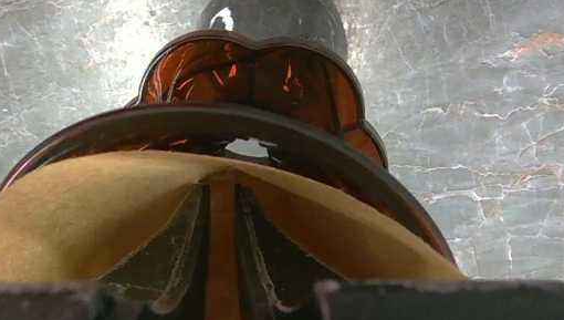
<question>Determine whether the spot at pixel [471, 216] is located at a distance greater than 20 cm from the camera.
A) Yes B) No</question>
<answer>A) Yes</answer>
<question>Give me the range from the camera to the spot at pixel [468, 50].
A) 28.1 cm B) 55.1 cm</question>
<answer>A) 28.1 cm</answer>
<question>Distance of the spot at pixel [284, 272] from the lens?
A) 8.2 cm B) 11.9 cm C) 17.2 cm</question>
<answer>A) 8.2 cm</answer>
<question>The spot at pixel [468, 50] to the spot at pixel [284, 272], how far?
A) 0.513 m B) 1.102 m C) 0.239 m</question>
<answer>C) 0.239 m</answer>
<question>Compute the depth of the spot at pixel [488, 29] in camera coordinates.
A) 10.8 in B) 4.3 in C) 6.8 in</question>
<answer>A) 10.8 in</answer>
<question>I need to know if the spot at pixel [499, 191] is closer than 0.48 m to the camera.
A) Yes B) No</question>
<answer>A) Yes</answer>
